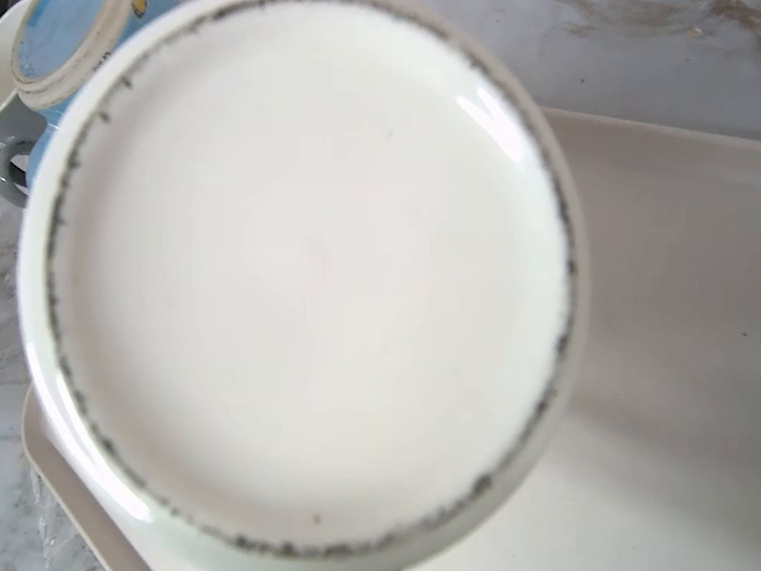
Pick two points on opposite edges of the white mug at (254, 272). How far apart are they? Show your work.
True size ≈ 7.1 cm
Edge pixels: (63, 118), (517, 485)
Size in pixels = √((517 − 63)² + (485 − 118)²) = 584 px
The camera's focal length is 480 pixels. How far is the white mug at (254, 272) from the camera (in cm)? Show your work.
Depth = focal length × true size / size in pixels = 480 × 7.1 / 584 = 5.8 cm
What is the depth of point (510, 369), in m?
0.06
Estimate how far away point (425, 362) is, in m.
0.06
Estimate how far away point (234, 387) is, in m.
0.06
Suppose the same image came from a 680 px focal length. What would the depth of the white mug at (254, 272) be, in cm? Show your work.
Depth = focal length × true size / size in pixels = 680 × 7.1 / 584 = 8.3 cm
